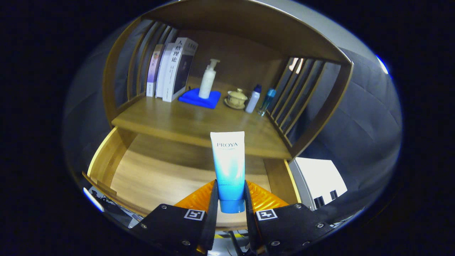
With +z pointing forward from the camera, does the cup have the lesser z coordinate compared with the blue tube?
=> no
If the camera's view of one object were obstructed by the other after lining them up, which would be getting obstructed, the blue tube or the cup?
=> the cup
